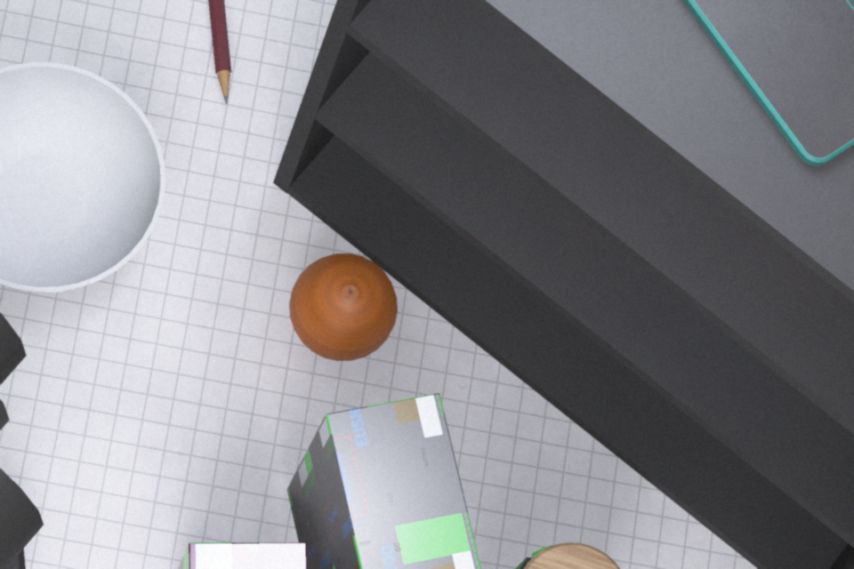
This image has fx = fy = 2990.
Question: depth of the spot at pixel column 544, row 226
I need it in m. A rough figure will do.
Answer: 1.8

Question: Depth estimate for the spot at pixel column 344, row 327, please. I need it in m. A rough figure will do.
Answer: 1.9

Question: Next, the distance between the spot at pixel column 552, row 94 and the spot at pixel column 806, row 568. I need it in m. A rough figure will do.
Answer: 0.4

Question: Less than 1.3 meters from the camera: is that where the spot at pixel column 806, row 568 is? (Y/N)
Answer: N

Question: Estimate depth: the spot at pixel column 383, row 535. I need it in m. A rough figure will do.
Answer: 1.7

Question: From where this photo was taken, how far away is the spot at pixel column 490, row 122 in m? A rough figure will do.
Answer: 1.7

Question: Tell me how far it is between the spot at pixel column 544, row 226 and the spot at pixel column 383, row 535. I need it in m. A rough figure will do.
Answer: 0.2

